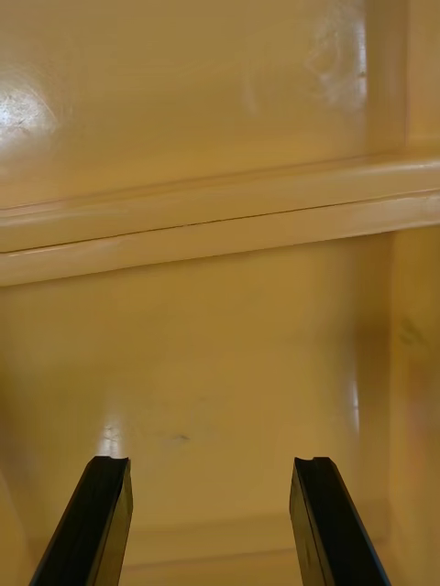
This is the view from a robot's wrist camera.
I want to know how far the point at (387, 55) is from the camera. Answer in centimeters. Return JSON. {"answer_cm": 20.1}
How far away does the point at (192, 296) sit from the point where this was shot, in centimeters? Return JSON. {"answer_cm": 23.9}
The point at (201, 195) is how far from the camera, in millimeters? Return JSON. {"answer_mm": 158}
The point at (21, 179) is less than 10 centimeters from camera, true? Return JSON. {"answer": false}
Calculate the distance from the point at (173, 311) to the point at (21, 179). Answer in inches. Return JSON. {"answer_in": 4.9}
